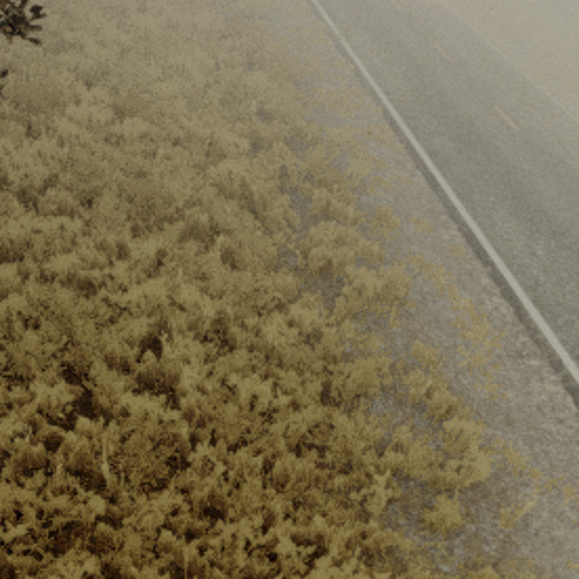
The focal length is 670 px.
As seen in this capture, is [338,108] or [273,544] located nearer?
[273,544]

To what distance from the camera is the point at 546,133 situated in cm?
1796

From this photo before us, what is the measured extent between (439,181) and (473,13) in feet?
67.2

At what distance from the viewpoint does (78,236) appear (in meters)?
8.83

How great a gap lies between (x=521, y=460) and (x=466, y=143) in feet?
31.9

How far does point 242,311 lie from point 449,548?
12.3ft

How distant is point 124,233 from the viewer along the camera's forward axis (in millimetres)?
9020

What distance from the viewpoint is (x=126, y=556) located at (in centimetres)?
510

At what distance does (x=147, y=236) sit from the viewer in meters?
9.70

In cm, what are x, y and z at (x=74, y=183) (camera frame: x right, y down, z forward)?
(-277, -131, 961)

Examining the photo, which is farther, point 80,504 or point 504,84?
point 504,84

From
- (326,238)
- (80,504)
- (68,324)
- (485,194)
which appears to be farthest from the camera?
(485,194)

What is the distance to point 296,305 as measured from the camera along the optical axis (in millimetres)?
8806

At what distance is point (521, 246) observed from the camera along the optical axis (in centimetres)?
1175

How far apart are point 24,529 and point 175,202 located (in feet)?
18.7

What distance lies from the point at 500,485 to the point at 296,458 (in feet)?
7.42

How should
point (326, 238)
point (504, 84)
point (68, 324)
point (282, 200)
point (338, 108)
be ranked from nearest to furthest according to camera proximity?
point (68, 324)
point (326, 238)
point (282, 200)
point (338, 108)
point (504, 84)

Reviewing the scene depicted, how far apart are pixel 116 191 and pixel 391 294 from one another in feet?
12.9

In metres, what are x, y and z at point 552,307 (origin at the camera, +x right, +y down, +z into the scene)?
(4.17, 0.29, 10.23)

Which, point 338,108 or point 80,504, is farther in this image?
point 338,108

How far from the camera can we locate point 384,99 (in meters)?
16.6

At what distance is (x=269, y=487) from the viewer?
6148 mm

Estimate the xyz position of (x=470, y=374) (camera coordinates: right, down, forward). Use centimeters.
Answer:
(238, 111, 844)
